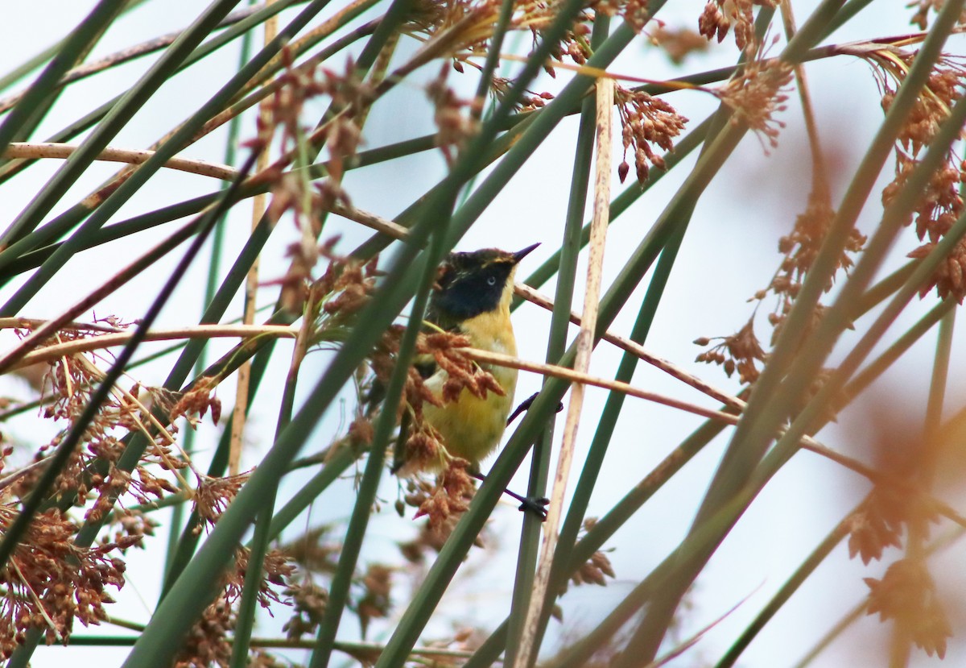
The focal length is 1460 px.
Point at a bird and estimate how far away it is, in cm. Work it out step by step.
Pixel: (486, 329)
Opposite edges: (472, 475), (476, 251)
Span in pixels = √((476 - 472)² + (475 - 251)²) = 224 px
Actual span ≈ 5.3 cm
Distance = focal length × actual span / span in pixels = 1460 × 5.3 / 224 = 34.5 cm
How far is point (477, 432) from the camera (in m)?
0.326
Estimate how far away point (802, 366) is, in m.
0.176
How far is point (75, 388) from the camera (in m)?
0.213
